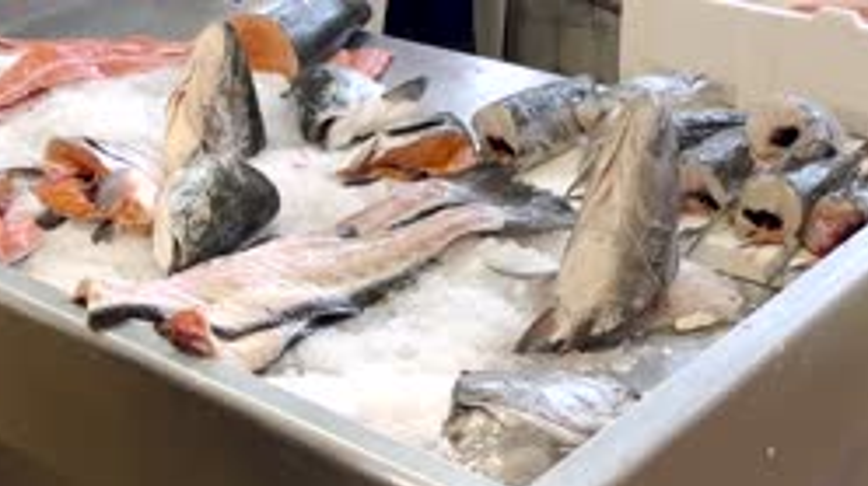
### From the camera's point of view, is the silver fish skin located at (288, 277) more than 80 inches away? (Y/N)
Y

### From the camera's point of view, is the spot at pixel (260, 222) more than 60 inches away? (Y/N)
Y

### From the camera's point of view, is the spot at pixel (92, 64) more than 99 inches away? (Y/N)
Y

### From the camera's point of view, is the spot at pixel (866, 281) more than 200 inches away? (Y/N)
N

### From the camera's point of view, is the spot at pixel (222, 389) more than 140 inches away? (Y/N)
N

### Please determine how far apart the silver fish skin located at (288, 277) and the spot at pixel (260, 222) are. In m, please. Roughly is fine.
Close to 0.18 metres.

